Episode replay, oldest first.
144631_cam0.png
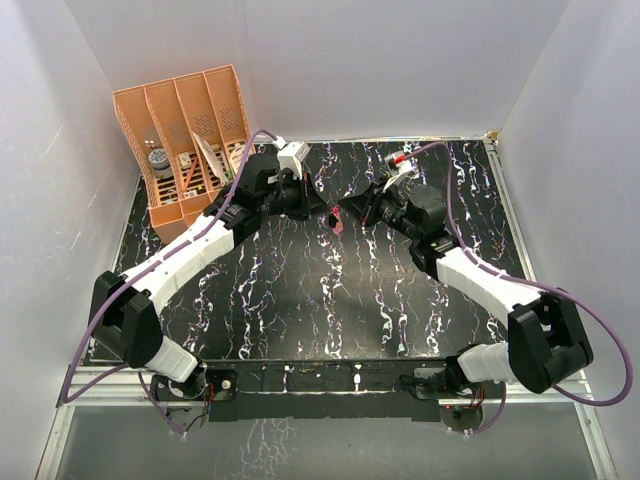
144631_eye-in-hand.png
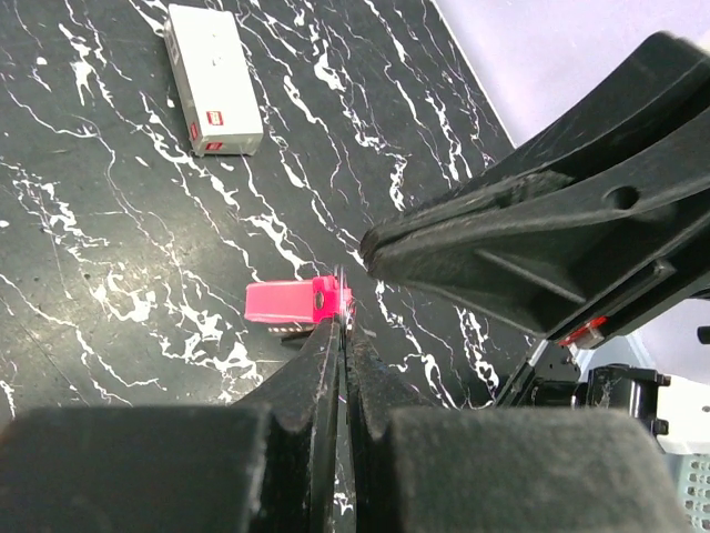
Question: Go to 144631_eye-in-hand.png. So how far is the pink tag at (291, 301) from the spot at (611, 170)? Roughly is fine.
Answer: It comes to 125 mm.

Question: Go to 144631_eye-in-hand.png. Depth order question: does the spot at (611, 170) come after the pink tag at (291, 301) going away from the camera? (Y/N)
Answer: N

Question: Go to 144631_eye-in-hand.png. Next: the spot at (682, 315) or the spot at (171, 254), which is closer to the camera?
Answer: The closer one is the spot at (171, 254).

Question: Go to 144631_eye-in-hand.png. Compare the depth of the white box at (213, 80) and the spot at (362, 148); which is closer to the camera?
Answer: Going with the white box at (213, 80).

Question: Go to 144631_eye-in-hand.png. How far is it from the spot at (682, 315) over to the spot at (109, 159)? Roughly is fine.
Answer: It comes to 790 mm.

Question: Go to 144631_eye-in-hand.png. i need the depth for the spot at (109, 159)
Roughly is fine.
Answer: Looks like 329 mm.

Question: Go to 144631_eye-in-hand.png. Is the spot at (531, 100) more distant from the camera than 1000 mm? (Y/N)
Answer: N

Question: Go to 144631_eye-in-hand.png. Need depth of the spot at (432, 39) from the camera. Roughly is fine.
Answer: About 566 mm.

